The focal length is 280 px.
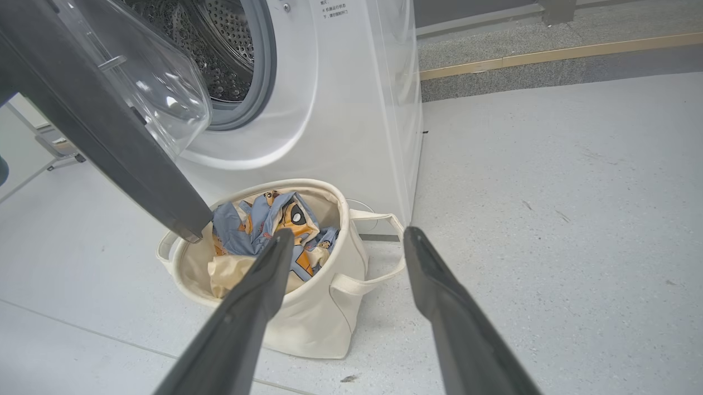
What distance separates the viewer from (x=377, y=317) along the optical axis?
0.508m

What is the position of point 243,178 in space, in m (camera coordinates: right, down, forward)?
(-0.229, -0.040, 0.580)

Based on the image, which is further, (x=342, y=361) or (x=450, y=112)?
(x=450, y=112)

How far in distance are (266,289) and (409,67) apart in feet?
1.994

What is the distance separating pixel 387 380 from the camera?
0.432m

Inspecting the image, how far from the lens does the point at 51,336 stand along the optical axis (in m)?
0.682

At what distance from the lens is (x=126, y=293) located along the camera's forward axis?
2.382ft

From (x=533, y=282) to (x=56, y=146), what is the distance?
8.588 ft

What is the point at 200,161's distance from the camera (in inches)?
22.60

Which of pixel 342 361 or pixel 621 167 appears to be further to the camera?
pixel 621 167

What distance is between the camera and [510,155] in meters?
0.731

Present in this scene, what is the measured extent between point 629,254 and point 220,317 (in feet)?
2.159

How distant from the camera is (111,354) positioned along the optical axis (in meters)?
0.595

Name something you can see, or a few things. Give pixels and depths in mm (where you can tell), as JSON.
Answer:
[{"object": "clothes", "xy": [272, 219], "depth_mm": 477}, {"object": "basket", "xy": [317, 325], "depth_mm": 381}, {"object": "washing machine door", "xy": [104, 136]}]

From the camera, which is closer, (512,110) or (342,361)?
(342,361)

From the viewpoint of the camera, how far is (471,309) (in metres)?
0.070

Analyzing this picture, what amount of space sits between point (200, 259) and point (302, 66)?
1.215ft

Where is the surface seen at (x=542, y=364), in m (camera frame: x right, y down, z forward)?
(0.277, 0.243, 0.396)
